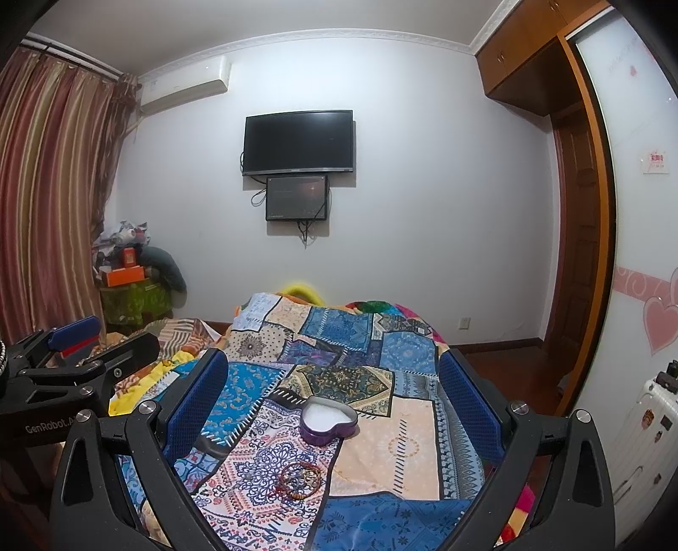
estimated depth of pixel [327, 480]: 28 cm.
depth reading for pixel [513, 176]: 150 cm.
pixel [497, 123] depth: 142 cm.
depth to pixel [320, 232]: 168 cm.
